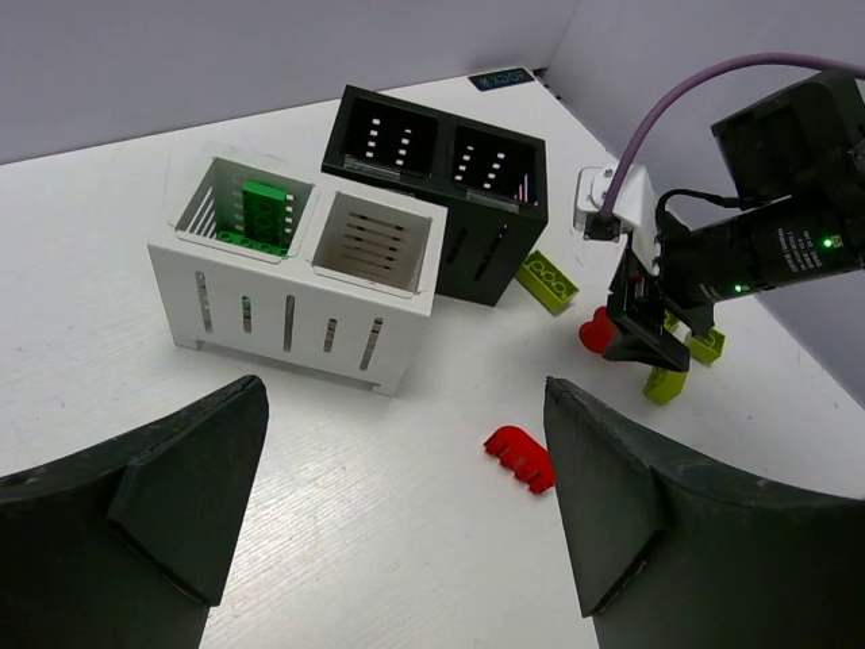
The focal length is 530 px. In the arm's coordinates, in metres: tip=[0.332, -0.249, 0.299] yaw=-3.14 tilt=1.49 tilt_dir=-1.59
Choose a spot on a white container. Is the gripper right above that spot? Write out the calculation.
White container: pixel (341, 307)
Where the gripper would land: (314, 573)
Gap right in the picture ≈ -0.011 m, after correcting for the viewing angle (in raw pixels, the point is right of the landing spot)
Gap up in the picture ≈ 0.148 m
Picture right, in the arm's axes = (cos(yaw), sin(yaw)) = (cos(-3.14), sin(-3.14)) = (-1.000, -0.002)
Picture up, in the arm's axes = (-sin(yaw), cos(yaw)) = (0.002, -1.000)
Move = gap right * picture right + gap up * picture up = -0.011 * (-1.000, -0.002) + 0.148 * (0.002, -1.000) = (0.011, -0.148) m
Goal = tip + move = (0.332, -0.249) + (0.011, -0.148) = (0.343, -0.397) m
Length of the move = sqrt(0.011^2 + (-0.148)^2) = 0.148 m
Lined up (within 0.02 m)? 0.148 >= 0.02, so no
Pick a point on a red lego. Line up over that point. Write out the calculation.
Red lego: pixel (511, 445)
Where the gripper would land: (314, 573)
Gap right in the picture ≈ 0.144 m
Gap up in the picture ≈ 0.098 m
Picture right, in the arm's axes = (cos(yaw), sin(yaw)) = (cos(-3.14), sin(-3.14)) = (-1.000, -0.002)
Picture up, in the arm's axes = (-sin(yaw), cos(yaw)) = (0.002, -1.000)
Move = gap right * picture right + gap up * picture up = 0.144 * (-1.000, -0.002) + 0.098 * (0.002, -1.000) = (-0.144, -0.098) m
Goal = tip + move = (0.332, -0.249) + (-0.144, -0.098) = (0.188, -0.347) m
Length of the move = sqrt((-0.144)^2 + (-0.098)^2) = 0.174 m
Lined up before the move (within 0.02 m)? 0.174 >= 0.02, so no
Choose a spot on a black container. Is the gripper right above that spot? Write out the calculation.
Black container: pixel (473, 168)
Where the gripper would land: (314, 573)
Gap right in the picture ≈ 0.101 m
Gap up in the picture ≈ 0.350 m
Picture right, in the arm's axes = (cos(yaw), sin(yaw)) = (cos(-3.14), sin(-3.14)) = (-1.000, -0.002)
Picture up, in the arm's axes = (-sin(yaw), cos(yaw)) = (0.002, -1.000)
Move = gap right * picture right + gap up * picture up = 0.101 * (-1.000, -0.002) + 0.350 * (0.002, -1.000) = (-0.100, -0.350) m
Goal = tip + move = (0.332, -0.249) + (-0.100, -0.350) = (0.232, -0.599) m
Length of the move = sqrt((-0.100)^2 + (-0.350)^2) = 0.364 m
Lined up (within 0.02 m)? 0.364 >= 0.02, so no
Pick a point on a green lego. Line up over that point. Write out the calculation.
Green lego: pixel (538, 273)
Where the gripper would land: (314, 573)
Gap right in the picture ≈ 0.193 m
Gap up in the picture ≈ 0.295 m
Picture right, in the arm's axes = (cos(yaw), sin(yaw)) = (cos(-3.14), sin(-3.14)) = (-1.000, -0.002)
Picture up, in the arm's axes = (-sin(yaw), cos(yaw)) = (0.002, -1.000)
Move = gap right * picture right + gap up * picture up = 0.193 * (-1.000, -0.002) + 0.295 * (0.002, -1.000) = (-0.192, -0.295) m
Goal = tip + move = (0.332, -0.249) + (-0.192, -0.295) = (0.140, -0.544) m
Length of the move = sqrt((-0.192)^2 + (-0.295)^2) = 0.352 m
Lined up before the move (within 0.02 m)? 0.352 >= 0.02, so no
